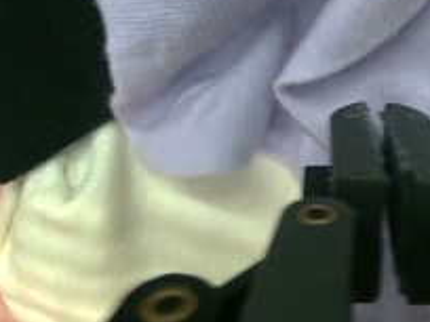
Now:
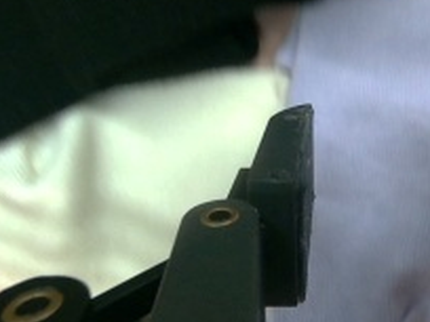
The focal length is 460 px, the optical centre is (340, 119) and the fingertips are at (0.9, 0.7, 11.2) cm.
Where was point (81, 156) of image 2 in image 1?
[116, 171]
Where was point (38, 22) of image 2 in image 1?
[66, 40]
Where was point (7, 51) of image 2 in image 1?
[37, 72]
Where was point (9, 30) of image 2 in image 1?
[38, 51]
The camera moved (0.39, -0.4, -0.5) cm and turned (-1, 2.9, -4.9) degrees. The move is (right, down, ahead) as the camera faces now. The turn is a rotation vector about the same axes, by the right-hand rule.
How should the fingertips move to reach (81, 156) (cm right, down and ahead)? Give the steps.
In image 1: (116, 171)
Lens distortion: small
Corrected for the turn = (116, 171) rotated by (1, -2.9, 4.9) degrees = (83, 143)
Shift in y = 143 - 156 = -13 px
Pixels from centre = 143 - 119 = 24 px
Depth = (focal length * move down - pixels from centre * move ahead) / shift = (460 * (-0.4) - 24 * (-0.5)) / (-13) = (-184 - (-12)) / (-13) = -172 / (-13) = 13.2 cm
Right of the camera = (x - centre x) * depth / focal length = (81 - 340) * 13.2 / 460 = -7.4 cm
Down from the camera = (y - centre y) * depth / focal length = (156 - 119) * 13.2 / 460 = 1.1 cm
Offset = (right, down, depth) - fingertips = (-7.4, 1.1, 13.2) - (0.9, 0.7, 11.2) = (-8.3, 0.4, 2.0) cm
Between the fingers? no
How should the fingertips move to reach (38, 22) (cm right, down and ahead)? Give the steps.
In image 1: (66, 40)
Lens distortion: small
Corrected for the turn = (66, 40) rotated by (1, -2.9, 4.9) degrees = (41, 4)
Shift in y = 4 - 22 = -18 px
Pixels from centre = 4 - 119 = -115 px
Depth = (focal length * move down - pixels from centre * move ahead) / shift = (460 * (-0.4) - (-115) * (-0.5)) / (-18) = (-184 - 57.5) / (-18) = -241.5 / (-18) = 13.4 cm
Right of the camera = (x - centre x) * depth / focal length = (38 - 340) * 13.4 / 460 = -8.8 cm
Down from the camera = (y - centre y) * depth / focal length = (22 - 119) * 13.4 / 460 = -2.8 cm
Offset = (right, down, depth) - fingertips = (-8.8, -2.8, 13.4) - (0.9, 0.7, 11.2) = (-9.7, -3.5, 2.2) cm
Between the fingers? no
